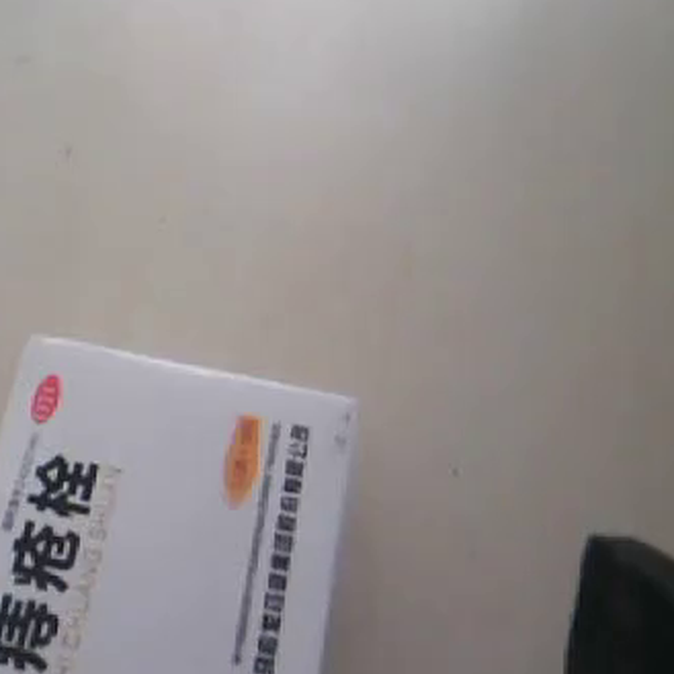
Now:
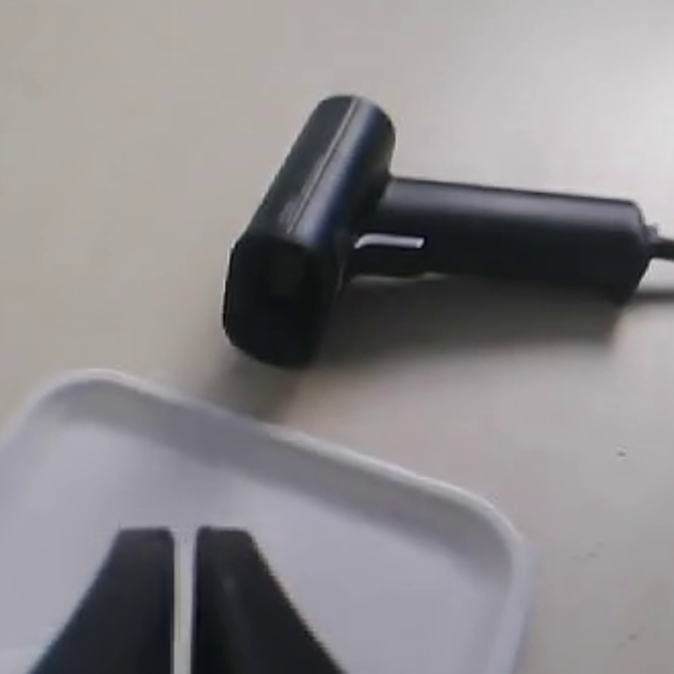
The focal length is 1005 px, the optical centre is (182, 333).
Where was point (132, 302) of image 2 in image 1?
out of view
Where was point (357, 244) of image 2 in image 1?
out of view
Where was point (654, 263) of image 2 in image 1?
out of view
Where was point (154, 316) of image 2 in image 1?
out of view
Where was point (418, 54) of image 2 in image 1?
out of view
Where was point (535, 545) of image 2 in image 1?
out of view
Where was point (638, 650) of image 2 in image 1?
[71, 166]
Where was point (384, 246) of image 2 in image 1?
out of view
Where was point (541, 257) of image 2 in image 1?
out of view
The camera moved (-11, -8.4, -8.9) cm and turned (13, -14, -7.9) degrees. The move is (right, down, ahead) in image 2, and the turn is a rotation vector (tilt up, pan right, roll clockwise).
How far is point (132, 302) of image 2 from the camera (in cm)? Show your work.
Match in image 1: out of view, so can't triangulate
Depth: about 43.1 cm
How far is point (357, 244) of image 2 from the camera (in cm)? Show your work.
Match in image 1: out of view, so can't triangulate
Depth: about 39.5 cm
